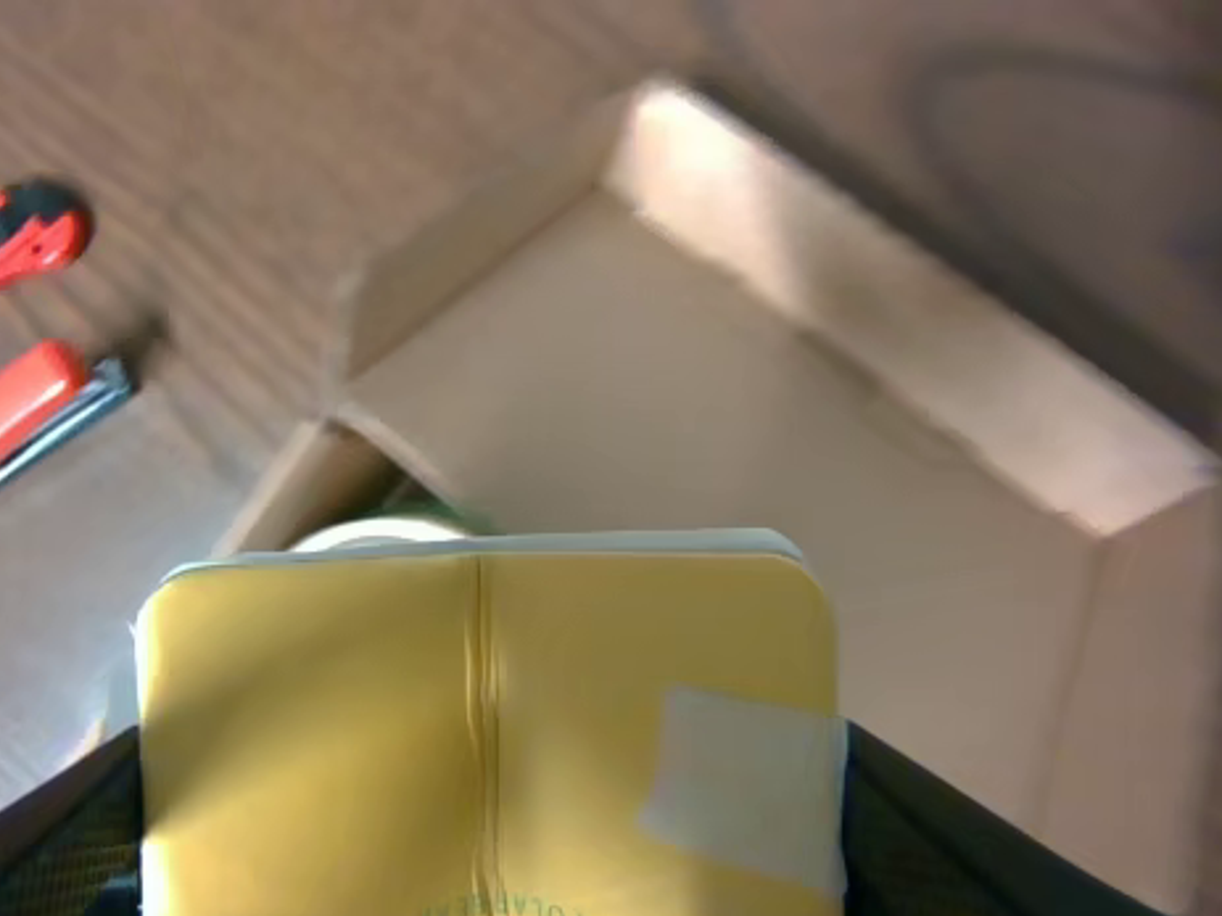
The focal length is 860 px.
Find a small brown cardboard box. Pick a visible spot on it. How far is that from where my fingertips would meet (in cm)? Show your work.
Where the fingertips would meet: pixel (497, 786), depth ≈ 9.5 cm
Small brown cardboard box: pixel (661, 347), depth ≈ 25.0 cm
Forward = object depth − fingertip depth = 25.0 − 9.5 = 15.5 cm
Right of the fingertips ≈ 4.7 cm
Down from the fingertips ≈ -7.1 cm
Straight-line distance = √(forward² + right² + down²) = √(15.5² + 4.7² + (-7.1)²) = 17.7 cm
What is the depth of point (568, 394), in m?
0.230
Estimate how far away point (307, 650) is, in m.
0.080
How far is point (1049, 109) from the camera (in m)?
0.273
